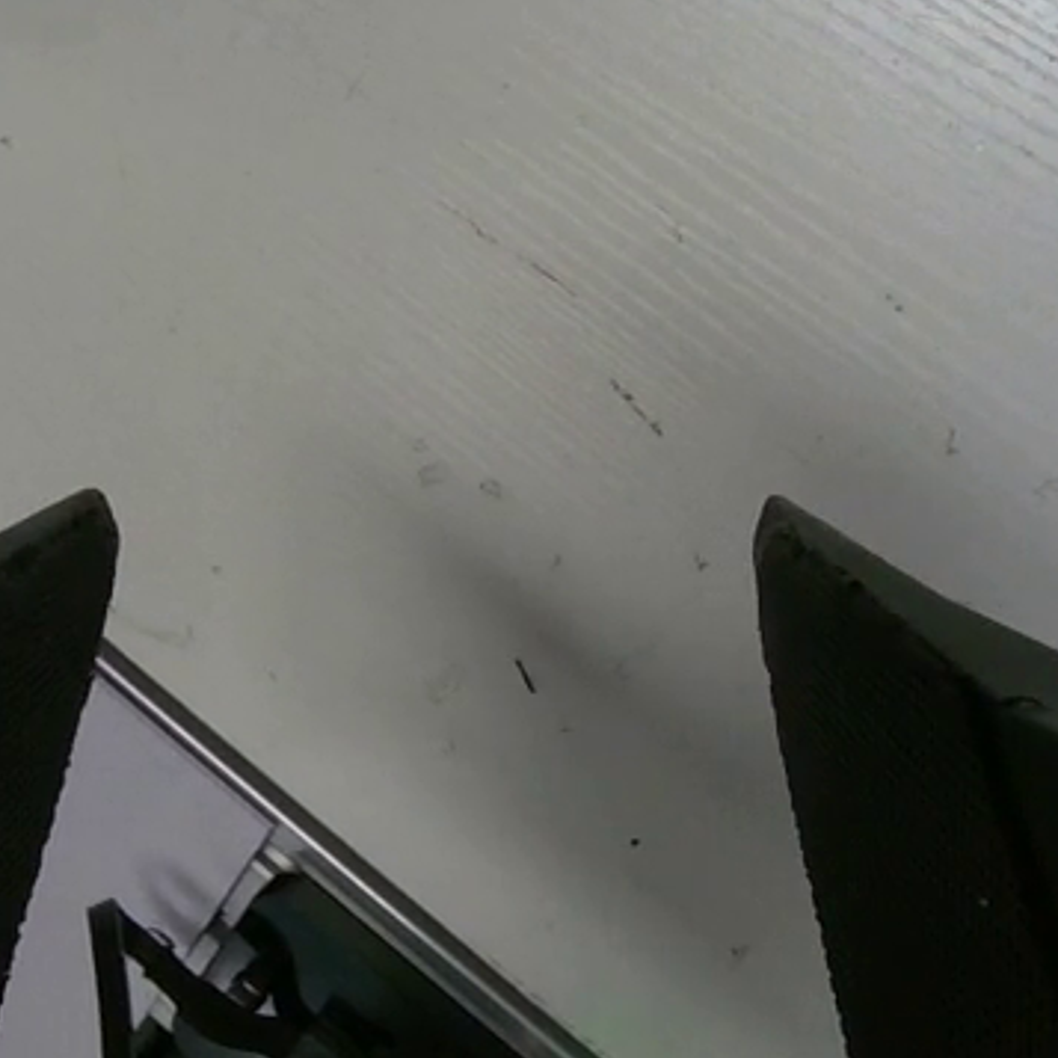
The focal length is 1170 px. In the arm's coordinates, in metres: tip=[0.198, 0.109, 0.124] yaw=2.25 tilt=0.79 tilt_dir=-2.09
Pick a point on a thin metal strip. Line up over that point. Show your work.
Thin metal strip: pixel (318, 852)
Going straight down, the gripper lands at: (632, 392)
Offset right in the picture ≈ -0.082 m
Offset up in the picture ≈ -0.130 m
Picture right, in the arm's axes = (cos(yaw), sin(yaw)) = (cos(2.25), sin(2.25)) = (-0.628, 0.778)
Picture up, in the arm's axes = (-sin(yaw), cos(yaw)) = (-0.778, -0.628)
Move = offset right × picture right + offset up × picture up = -0.082 × (-0.628, 0.778) + (-0.130) × (-0.778, -0.628) = (0.153, 0.018) m
Target = tip + move = (0.198, 0.109) + (0.153, 0.018) = (0.351, 0.127) m
Distance to move = √(0.153² + 0.018²) = 0.154 m
Lined up to begin with (within 0.02 m)? 0.154 ≥ 0.02, so no
